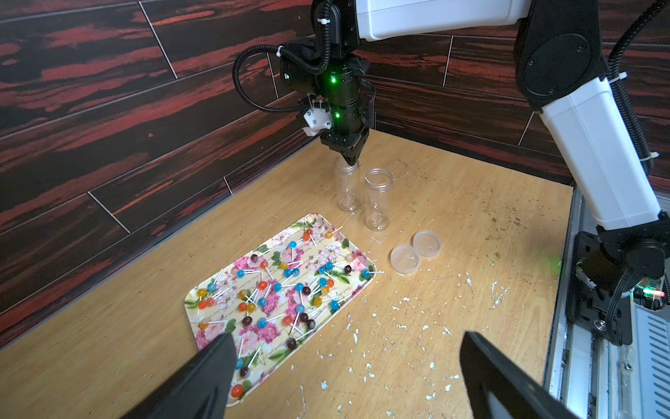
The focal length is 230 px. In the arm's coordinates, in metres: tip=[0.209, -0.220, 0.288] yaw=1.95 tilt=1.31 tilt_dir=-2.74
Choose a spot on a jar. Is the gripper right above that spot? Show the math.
Jar: pixel (378, 178)
Spot straight below the gripper: below the picture
Error right in the picture ≈ 0.056 m
Error up in the picture ≈ 0.348 m
Picture right, in the arm's axes = (cos(yaw), sin(yaw)) = (cos(1.95), sin(1.95)) = (-0.370, 0.929)
Picture up, in the arm's axes = (-sin(yaw), cos(yaw)) = (-0.929, -0.370)
Move = error right · picture right + error up · picture up = 0.056 · (-0.370, 0.929) + 0.348 · (-0.929, -0.370) = (-0.344, -0.077) m
New position = tip + move = (0.209, -0.220) + (-0.344, -0.077) = (-0.135, -0.297) m
Length of the move = √((-0.344)² + (-0.077)²) = 0.353 m
Lined up (within 0.02 m)? 0.353 ≥ 0.02, so no
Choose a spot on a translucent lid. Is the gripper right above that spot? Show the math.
Translucent lid: pixel (406, 259)
Spot straight below the gripper: below the picture
Error right in the picture ≈ 0.100 m
Error up in the picture ≈ 0.242 m
Picture right, in the arm's axes = (cos(yaw), sin(yaw)) = (cos(1.95), sin(1.95)) = (-0.370, 0.929)
Picture up, in the arm's axes = (-sin(yaw), cos(yaw)) = (-0.929, -0.370)
Move = error right · picture right + error up · picture up = 0.100 · (-0.370, 0.929) + 0.242 · (-0.929, -0.370) = (-0.262, 0.003) m
New position = tip + move = (0.209, -0.220) + (-0.262, 0.003) = (-0.053, -0.217) m
Length of the move = √((-0.262)² + 0.003²) = 0.262 m
Lined up (within 0.02 m)? 0.262 ≥ 0.02, so no
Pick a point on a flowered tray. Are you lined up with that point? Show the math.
Flowered tray: pixel (210, 307)
Spot straight below the gripper: below the picture
Error right in the picture ≈ -0.253 m
Error up in the picture ≈ 0.163 m
Picture right, in the arm's axes = (cos(yaw), sin(yaw)) = (cos(1.95), sin(1.95)) = (-0.370, 0.929)
Picture up, in the arm's axes = (-sin(yaw), cos(yaw)) = (-0.929, -0.370)
Move = error right · picture right + error up · picture up = -0.253 · (-0.370, 0.929) + 0.163 · (-0.929, -0.370) = (-0.058, -0.295) m
New position = tip + move = (0.209, -0.220) + (-0.058, -0.295) = (0.151, -0.515) m
Length of the move = √((-0.058)² + (-0.295)²) = 0.301 m
Lined up (within 0.02 m)? 0.301 ≥ 0.02, so no
